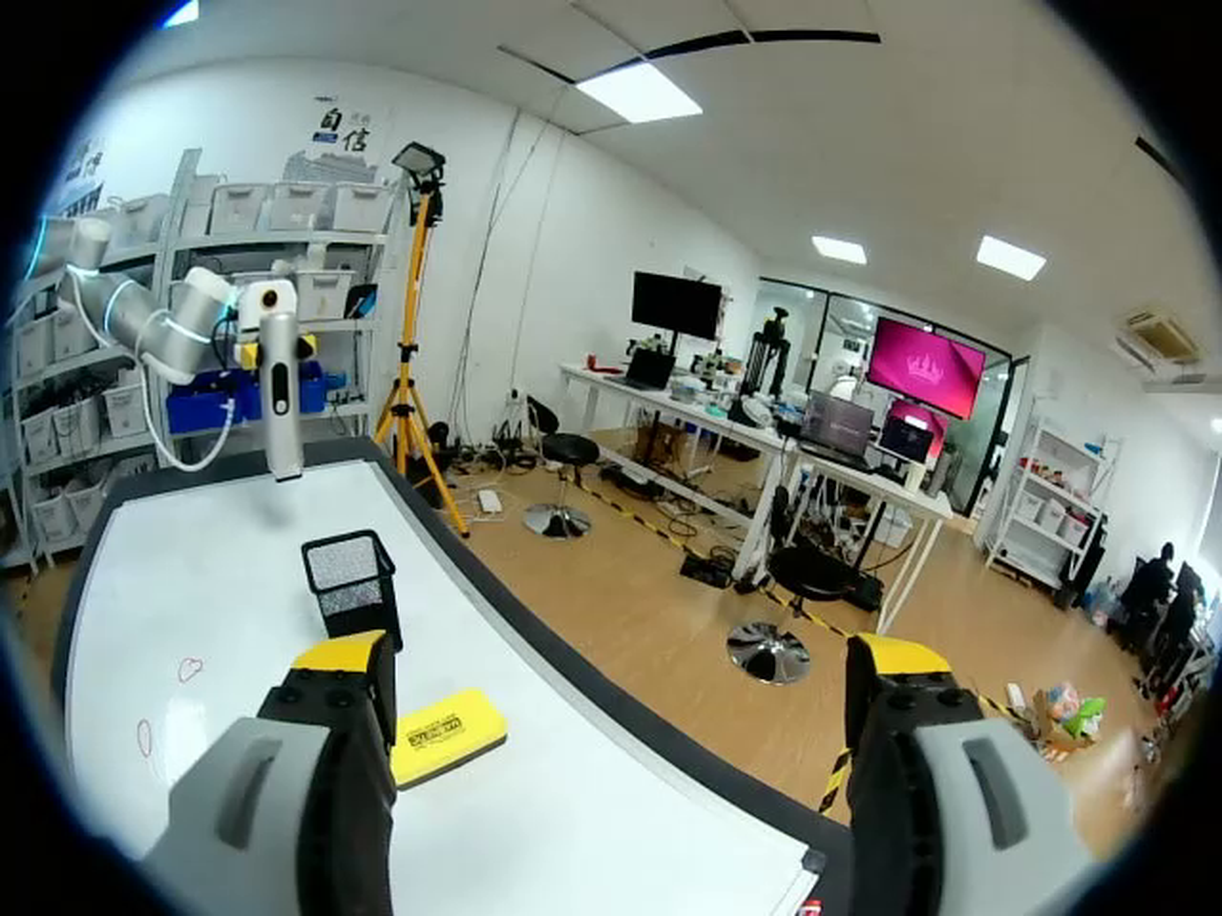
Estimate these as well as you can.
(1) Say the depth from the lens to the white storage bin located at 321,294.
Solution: 127.9 centimeters
